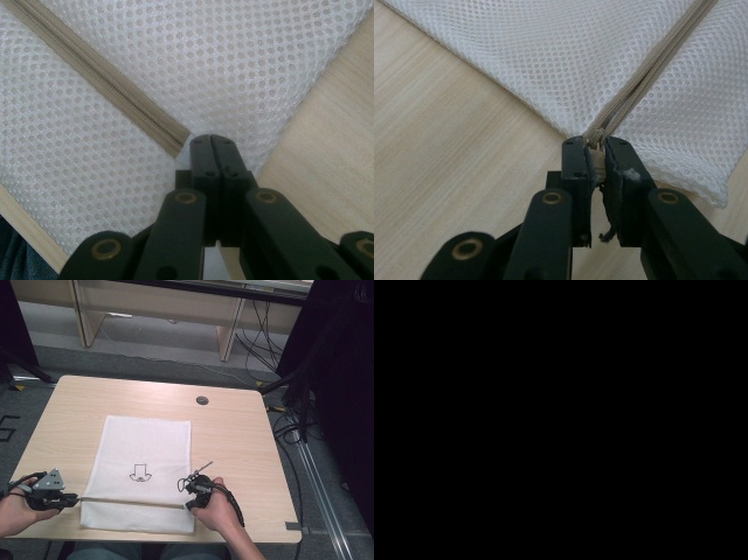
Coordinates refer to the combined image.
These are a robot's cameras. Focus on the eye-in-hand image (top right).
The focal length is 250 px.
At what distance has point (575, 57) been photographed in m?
0.167

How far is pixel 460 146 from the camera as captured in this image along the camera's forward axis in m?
0.159

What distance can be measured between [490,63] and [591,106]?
76 mm

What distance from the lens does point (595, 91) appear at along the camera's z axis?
153 millimetres

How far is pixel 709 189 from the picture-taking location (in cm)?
11.7

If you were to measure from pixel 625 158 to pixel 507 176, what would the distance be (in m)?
0.088

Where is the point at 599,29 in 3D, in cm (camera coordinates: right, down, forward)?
(2.7, -7.8, 17.7)

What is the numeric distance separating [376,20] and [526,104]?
0.435ft

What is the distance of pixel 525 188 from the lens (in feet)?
0.492

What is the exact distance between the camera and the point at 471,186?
5.96 inches

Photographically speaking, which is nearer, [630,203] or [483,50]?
[630,203]

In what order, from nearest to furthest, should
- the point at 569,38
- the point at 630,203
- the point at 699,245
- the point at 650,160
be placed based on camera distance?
the point at 699,245 < the point at 630,203 < the point at 650,160 < the point at 569,38

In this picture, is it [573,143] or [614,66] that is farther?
[614,66]

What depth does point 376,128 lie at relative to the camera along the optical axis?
0.532 ft

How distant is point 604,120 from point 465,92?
9.5cm

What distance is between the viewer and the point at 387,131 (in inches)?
6.35

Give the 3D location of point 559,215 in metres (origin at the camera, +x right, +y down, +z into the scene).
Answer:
(0.000, 0.019, 0.064)
